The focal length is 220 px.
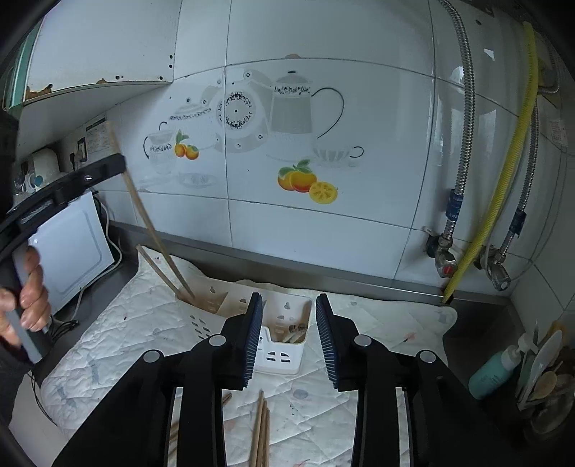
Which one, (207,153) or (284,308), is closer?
(284,308)

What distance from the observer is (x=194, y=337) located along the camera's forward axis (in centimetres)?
38.3

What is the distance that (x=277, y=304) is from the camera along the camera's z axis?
317 millimetres

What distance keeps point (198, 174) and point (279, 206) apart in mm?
177

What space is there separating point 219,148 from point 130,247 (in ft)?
1.58

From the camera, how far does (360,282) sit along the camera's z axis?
387 millimetres

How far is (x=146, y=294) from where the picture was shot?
0.47 metres

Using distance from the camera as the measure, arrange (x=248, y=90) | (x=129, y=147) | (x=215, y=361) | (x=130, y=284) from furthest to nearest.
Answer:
(x=130, y=284) > (x=129, y=147) > (x=248, y=90) > (x=215, y=361)

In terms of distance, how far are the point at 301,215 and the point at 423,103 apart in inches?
10.91

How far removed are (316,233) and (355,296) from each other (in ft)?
0.45

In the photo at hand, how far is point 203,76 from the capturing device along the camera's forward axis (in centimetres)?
28.9

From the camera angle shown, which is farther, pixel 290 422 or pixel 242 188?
pixel 242 188

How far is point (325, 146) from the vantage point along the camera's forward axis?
0.31 meters

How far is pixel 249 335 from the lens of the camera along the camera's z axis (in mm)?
85

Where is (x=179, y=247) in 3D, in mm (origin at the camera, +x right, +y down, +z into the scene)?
(-254, 7, 483)

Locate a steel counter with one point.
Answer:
(477, 320)

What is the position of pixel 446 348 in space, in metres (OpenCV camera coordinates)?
(0.350, 0.228, 0.351)

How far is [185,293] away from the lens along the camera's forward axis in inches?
11.82

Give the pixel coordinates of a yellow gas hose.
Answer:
(503, 180)
